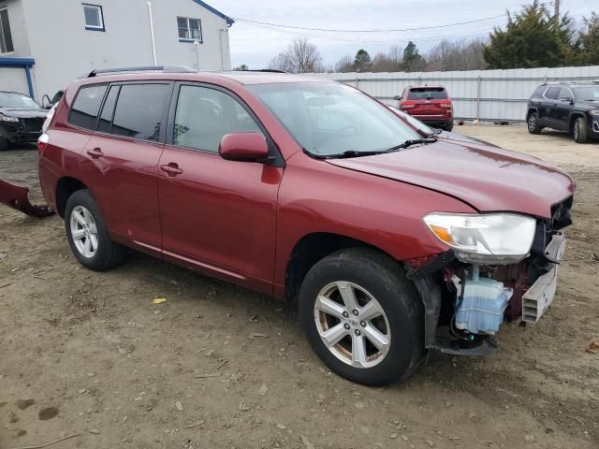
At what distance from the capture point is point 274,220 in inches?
127

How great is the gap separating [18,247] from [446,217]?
196 inches

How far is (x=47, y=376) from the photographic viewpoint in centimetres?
328

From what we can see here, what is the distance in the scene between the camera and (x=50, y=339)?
3.74 m

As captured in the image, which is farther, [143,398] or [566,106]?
[566,106]

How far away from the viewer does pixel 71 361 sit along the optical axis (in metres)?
3.43

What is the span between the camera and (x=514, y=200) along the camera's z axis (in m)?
2.74

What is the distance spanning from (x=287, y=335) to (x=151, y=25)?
23.7 m

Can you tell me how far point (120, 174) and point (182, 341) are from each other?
4.98 feet

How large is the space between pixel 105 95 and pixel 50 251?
78.0 inches

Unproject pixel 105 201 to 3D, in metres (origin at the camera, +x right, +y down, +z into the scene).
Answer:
(-1.68, -0.20, 4.48)

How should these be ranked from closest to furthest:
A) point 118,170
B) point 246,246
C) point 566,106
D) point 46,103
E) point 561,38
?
point 246,246 → point 118,170 → point 566,106 → point 46,103 → point 561,38

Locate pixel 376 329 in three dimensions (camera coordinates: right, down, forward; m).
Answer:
(0.44, 0.60, 2.97)

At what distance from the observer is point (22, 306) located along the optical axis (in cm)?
427

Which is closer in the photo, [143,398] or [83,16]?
[143,398]

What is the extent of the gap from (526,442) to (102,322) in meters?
3.01

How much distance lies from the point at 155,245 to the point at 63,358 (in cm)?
109

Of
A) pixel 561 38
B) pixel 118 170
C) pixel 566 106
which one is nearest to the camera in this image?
pixel 118 170

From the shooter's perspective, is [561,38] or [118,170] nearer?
[118,170]

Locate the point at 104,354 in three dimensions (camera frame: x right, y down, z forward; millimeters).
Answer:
(-1320, 883, 3508)

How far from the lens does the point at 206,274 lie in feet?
12.6

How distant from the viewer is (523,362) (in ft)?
10.9

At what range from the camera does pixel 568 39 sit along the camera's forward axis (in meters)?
30.0
